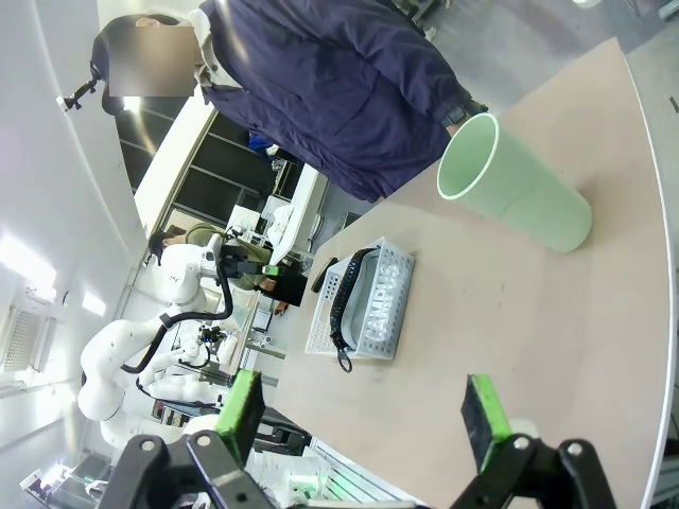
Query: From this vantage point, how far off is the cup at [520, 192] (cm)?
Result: ~30.5 cm
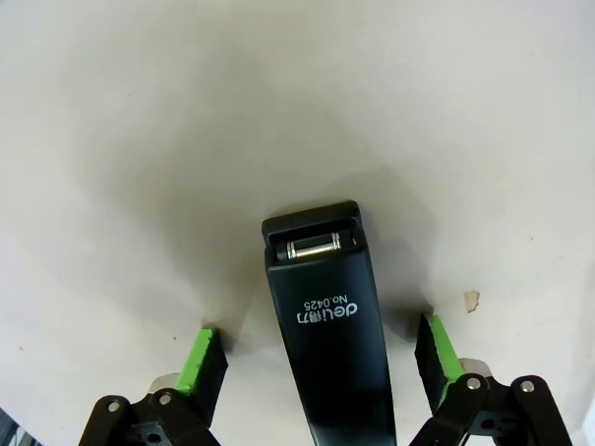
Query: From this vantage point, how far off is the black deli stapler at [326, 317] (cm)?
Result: ~9.3 cm
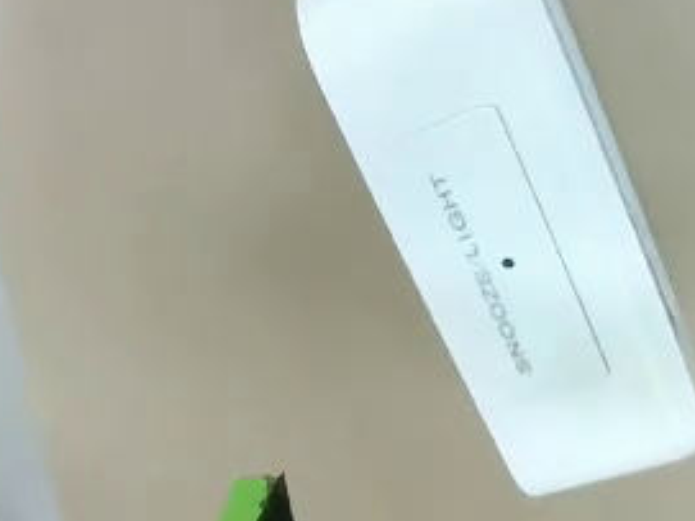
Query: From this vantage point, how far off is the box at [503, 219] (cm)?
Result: ~18.3 cm
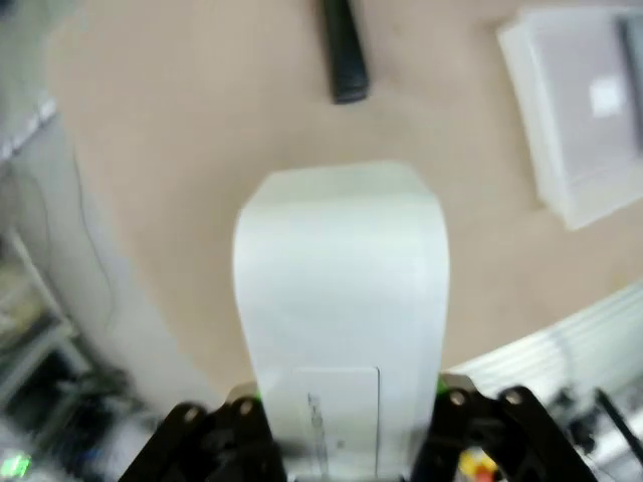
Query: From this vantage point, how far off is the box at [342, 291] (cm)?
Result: ~8.4 cm
